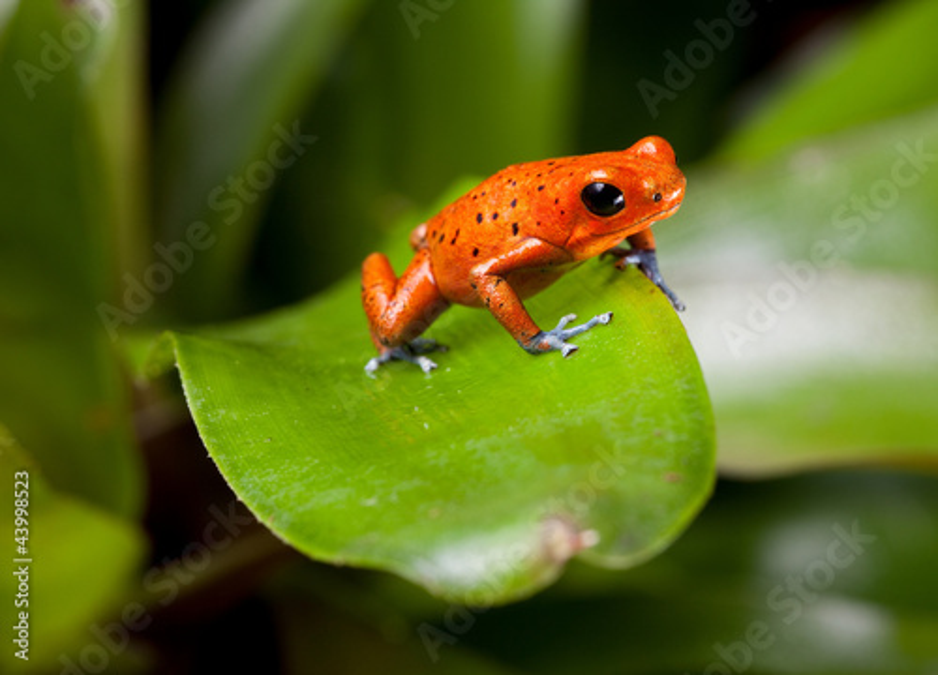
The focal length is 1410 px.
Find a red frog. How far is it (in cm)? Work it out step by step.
Position in the image: (524, 246)
Opposite edges: (370, 321), (678, 171)
Span in the image = sqrt((678 - 370)**2 + (321 - 171)**2) = 343 px
Physical span ~ 2.1 cm
Distance from the camera = focal length * physical span / span in the image = 1410 * 2.1 / 343 = 8.6 cm
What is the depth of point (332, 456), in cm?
7.3
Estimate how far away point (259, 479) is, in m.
0.070
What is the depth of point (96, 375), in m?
0.104
